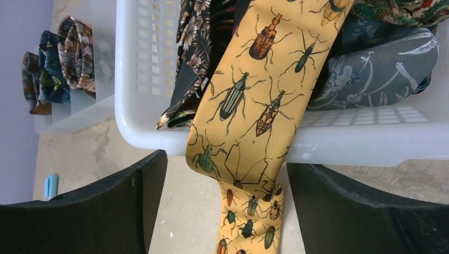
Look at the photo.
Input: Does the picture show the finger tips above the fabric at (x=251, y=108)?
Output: no
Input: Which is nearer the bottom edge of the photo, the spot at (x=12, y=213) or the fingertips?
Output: the spot at (x=12, y=213)
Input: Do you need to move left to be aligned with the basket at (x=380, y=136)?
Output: no
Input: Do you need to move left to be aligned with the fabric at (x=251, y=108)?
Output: no
